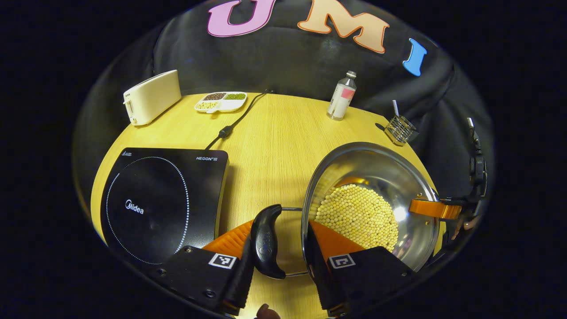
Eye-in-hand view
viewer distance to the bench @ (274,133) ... 32.1cm
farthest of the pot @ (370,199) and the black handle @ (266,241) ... the pot
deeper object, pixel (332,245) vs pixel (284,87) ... pixel (284,87)
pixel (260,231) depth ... 9.7cm
